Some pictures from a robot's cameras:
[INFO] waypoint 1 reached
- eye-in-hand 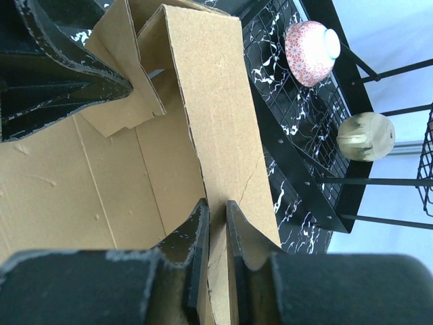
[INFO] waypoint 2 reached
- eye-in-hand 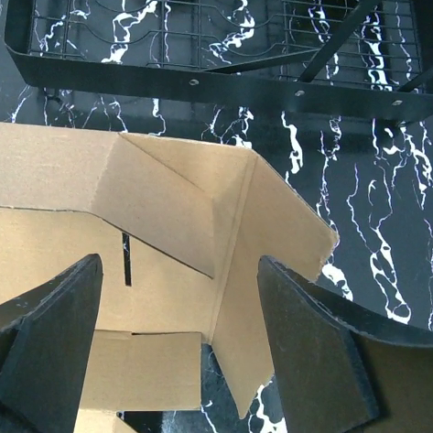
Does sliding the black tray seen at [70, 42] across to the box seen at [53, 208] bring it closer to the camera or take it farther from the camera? closer
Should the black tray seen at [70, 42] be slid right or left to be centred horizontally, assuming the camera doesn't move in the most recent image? right
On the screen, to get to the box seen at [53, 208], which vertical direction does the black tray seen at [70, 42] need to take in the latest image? down
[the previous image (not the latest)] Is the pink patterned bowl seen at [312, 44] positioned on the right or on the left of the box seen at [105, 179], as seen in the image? right
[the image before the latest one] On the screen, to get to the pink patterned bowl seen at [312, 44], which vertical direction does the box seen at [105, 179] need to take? up
